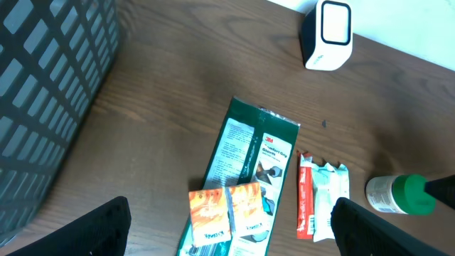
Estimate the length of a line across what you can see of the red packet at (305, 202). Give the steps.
Physical span: about 14.6 cm
Edge pixels: (305, 153), (305, 238)
Span in the image = 238 - 153 = 85 px
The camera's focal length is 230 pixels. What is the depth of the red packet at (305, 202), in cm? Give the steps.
Depth = focal length * physical span / span in the image = 230 * 14.6 / 85 = 39.5 cm
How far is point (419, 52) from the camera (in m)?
0.602
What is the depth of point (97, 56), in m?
0.305
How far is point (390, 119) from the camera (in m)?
0.526
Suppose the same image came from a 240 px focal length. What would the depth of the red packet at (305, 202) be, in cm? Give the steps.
Depth = focal length * physical span / span in the image = 240 * 14.6 / 85 = 41.2 cm
